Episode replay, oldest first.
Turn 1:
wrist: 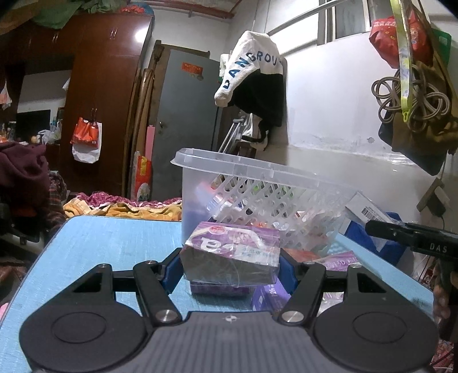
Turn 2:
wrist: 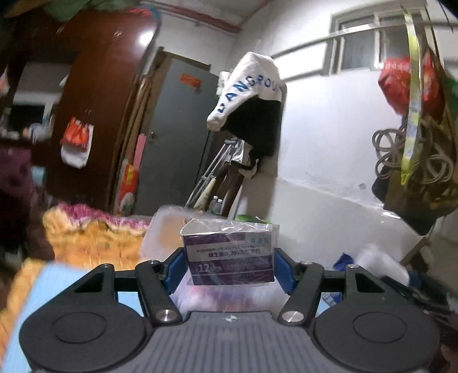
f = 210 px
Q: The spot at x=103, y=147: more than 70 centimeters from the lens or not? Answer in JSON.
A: {"answer": true}
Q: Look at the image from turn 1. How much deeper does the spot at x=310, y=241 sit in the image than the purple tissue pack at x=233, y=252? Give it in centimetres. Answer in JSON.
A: {"answer_cm": 16.4}
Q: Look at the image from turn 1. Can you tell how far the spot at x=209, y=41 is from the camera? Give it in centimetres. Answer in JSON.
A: {"answer_cm": 236.0}
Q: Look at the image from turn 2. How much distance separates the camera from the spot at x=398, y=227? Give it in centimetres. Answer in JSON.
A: {"answer_cm": 58.6}
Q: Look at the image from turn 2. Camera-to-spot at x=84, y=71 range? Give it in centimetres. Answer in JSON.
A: {"answer_cm": 150.1}
